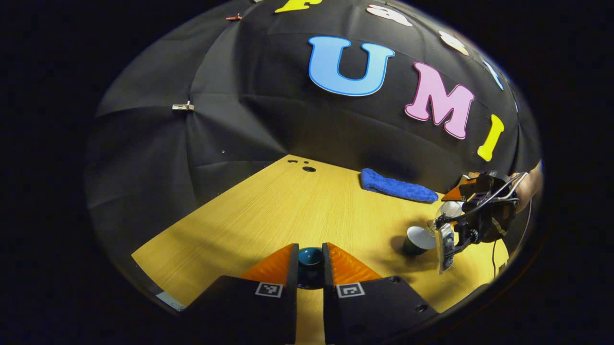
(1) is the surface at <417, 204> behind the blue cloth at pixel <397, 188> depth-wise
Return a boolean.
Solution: False
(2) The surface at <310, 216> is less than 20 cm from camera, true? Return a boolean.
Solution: False
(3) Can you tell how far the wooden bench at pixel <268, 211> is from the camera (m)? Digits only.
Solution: 0.334
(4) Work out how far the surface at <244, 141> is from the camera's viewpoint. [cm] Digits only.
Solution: 69.3
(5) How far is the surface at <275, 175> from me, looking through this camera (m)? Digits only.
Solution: 0.551
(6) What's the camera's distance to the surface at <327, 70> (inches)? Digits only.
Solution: 18.5
